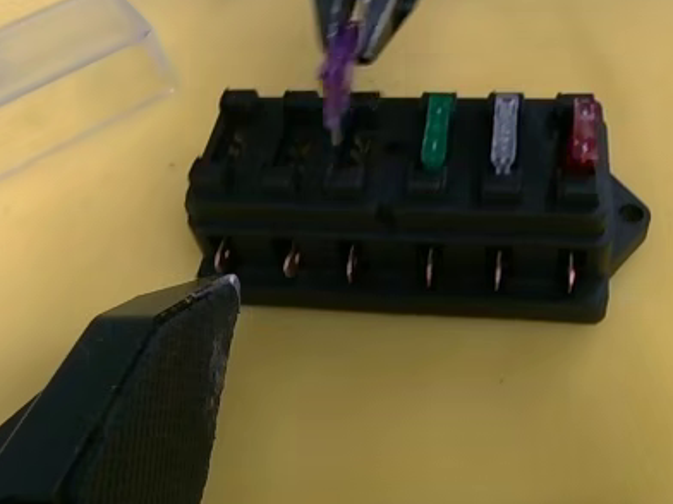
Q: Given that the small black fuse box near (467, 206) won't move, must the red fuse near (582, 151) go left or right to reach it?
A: left
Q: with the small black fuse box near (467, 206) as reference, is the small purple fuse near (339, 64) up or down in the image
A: up
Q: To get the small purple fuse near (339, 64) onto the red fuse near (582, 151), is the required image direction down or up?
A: down
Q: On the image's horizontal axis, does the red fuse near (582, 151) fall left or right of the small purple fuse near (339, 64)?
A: right
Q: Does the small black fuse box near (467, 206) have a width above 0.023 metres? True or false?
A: true
